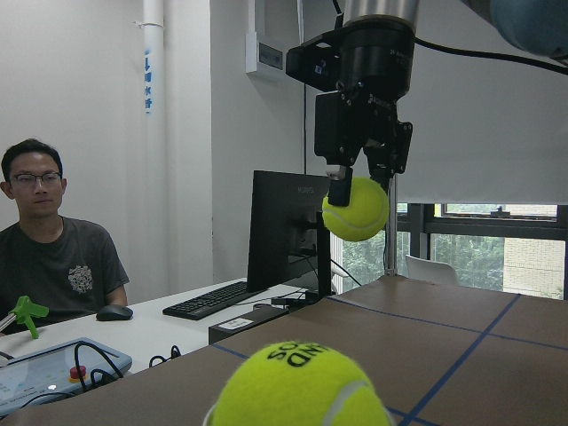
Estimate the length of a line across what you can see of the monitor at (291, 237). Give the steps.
Physical size ≈ 31.4 cm
Opposite edges: (289, 280), (295, 174)
Apparent size = √((295 − 289)² + (280 − 174)²) = 106 px
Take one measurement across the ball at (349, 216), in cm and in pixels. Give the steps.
Physical size ≈ 6.5 cm
Opposite edges: (329, 230), (384, 192)
Apparent size = √((384 − 329)² + (230 − 192)²) = 67 px
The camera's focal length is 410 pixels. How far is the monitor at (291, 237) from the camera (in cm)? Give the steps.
Distance from the camera = focal length × physical size ÷ apparent size = 410 × 31.4 ÷ 106 = 121.5 cm
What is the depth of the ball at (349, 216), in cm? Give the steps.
Distance from the camera = focal length × physical size ÷ apparent size = 410 × 6.5 ÷ 67 = 39.8 cm
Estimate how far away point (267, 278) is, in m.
1.123
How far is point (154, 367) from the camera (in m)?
0.696
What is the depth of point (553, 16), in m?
0.307
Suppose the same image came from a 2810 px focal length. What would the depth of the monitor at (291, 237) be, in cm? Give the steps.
Distance from the camera = focal length × physical size ÷ apparent size = 2810 × 31.4 ÷ 106 = 832.4 cm
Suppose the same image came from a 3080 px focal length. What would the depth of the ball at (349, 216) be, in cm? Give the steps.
Distance from the camera = focal length × physical size ÷ apparent size = 3080 × 6.5 ÷ 67 = 298.8 cm
